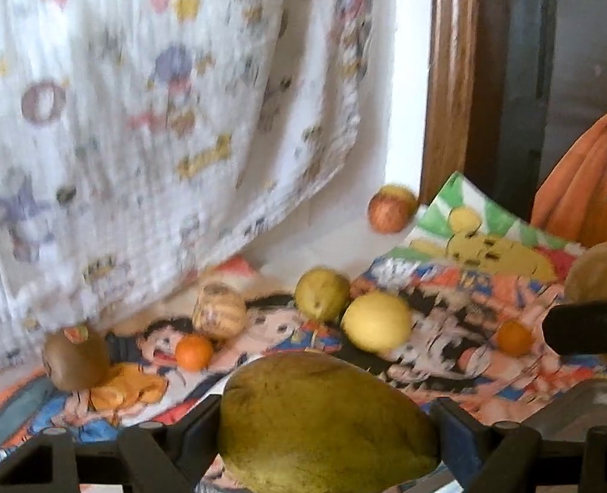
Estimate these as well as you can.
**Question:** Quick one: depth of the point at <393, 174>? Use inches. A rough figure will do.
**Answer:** roughly 31 inches

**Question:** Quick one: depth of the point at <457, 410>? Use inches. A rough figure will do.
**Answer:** roughly 5 inches

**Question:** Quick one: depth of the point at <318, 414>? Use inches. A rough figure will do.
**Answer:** roughly 5 inches

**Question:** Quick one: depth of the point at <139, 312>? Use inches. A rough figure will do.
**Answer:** roughly 17 inches

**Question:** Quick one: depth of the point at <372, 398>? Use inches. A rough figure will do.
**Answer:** roughly 5 inches

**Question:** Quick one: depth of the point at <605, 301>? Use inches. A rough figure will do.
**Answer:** roughly 5 inches

